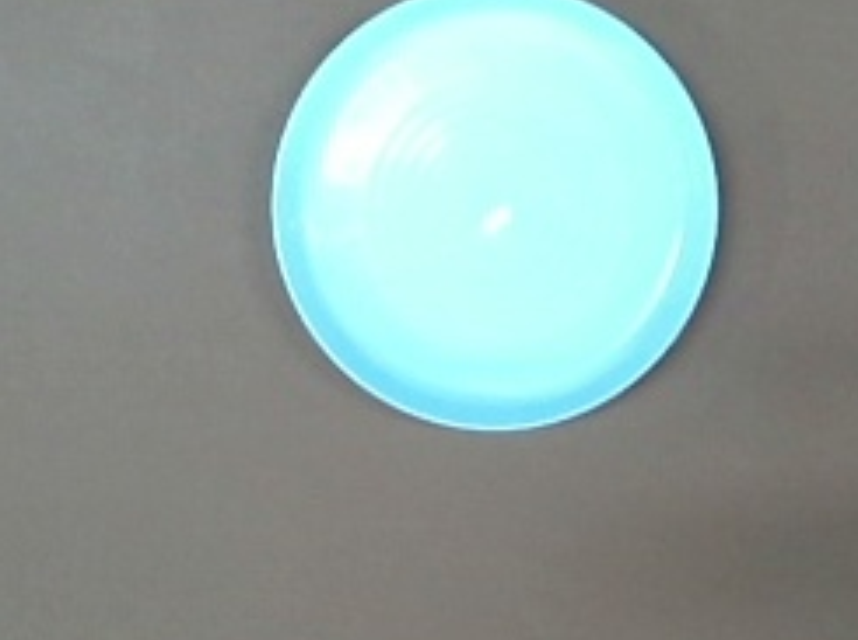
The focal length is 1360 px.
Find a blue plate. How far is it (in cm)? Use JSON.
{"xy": [495, 169], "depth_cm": 57.6}
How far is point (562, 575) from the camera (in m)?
0.599
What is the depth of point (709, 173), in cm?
56.7
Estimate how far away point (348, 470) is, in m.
0.595
